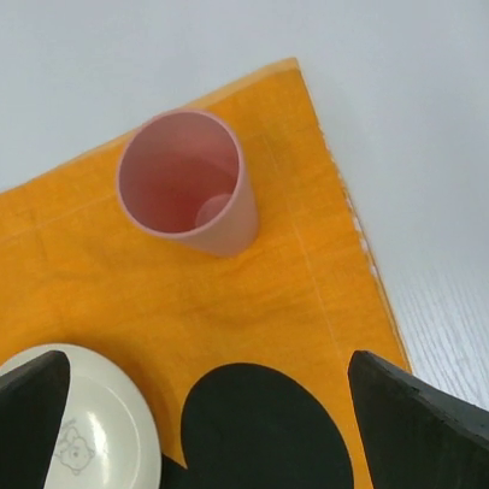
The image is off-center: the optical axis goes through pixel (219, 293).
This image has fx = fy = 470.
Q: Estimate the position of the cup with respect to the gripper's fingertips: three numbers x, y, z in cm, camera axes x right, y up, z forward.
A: [-2.4, 10.5, 24.7]
